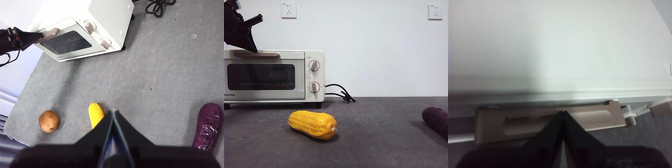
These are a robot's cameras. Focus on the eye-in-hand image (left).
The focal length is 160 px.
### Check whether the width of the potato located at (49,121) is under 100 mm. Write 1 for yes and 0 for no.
1

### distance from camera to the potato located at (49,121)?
That's 536 mm.

